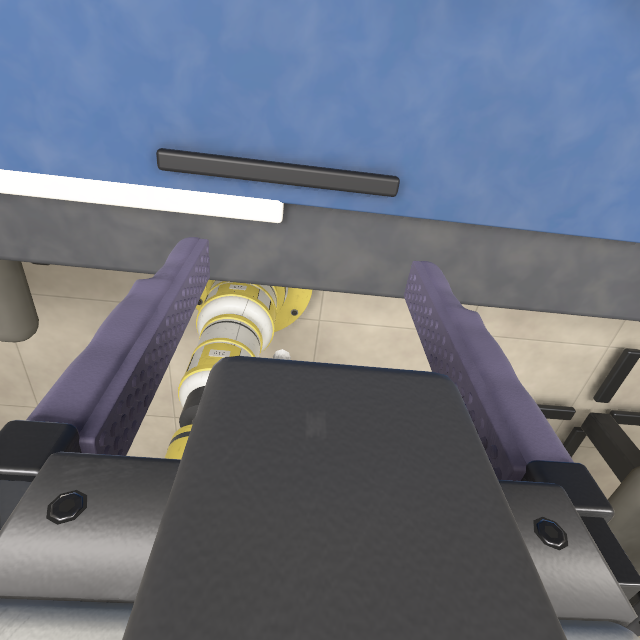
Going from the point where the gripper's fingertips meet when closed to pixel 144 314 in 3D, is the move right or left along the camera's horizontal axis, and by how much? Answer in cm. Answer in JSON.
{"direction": "left", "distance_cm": 4.3}

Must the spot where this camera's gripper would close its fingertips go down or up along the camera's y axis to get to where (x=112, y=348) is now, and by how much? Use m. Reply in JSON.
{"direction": "down", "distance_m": 0.028}

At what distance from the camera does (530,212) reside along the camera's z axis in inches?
18.72

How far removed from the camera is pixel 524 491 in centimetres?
6.5

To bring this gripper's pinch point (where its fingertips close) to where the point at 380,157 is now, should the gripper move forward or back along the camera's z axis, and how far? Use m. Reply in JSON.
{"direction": "forward", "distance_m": 0.273}

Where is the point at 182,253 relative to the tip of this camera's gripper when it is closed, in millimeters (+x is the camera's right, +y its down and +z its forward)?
(-45, -2, -23)

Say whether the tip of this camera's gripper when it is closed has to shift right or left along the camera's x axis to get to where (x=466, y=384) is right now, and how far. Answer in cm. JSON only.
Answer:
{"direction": "right", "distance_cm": 4.2}

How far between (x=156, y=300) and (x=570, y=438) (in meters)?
2.06

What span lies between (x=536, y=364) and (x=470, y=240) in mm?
1290

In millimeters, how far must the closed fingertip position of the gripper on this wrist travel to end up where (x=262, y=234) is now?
352

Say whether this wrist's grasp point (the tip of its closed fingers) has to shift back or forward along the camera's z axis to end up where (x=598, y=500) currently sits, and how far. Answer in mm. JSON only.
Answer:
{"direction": "back", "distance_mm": 92}

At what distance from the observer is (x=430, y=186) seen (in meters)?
0.46

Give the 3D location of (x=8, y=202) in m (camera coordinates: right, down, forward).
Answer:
(-0.364, -0.137, 0.478)

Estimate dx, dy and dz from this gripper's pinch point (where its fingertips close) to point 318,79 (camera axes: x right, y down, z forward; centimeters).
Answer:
(0.2, -21.5, 23.3)

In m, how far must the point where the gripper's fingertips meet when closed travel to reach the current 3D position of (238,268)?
0.38

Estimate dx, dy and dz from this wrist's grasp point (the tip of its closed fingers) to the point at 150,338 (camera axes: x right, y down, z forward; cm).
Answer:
(-3.9, 2.6, -6.4)

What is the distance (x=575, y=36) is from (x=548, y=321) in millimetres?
1273

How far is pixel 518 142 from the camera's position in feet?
1.42

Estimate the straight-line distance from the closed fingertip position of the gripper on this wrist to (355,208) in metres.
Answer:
0.33

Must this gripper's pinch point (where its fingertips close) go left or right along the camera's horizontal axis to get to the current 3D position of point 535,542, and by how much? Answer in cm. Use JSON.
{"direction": "right", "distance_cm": 3.4}
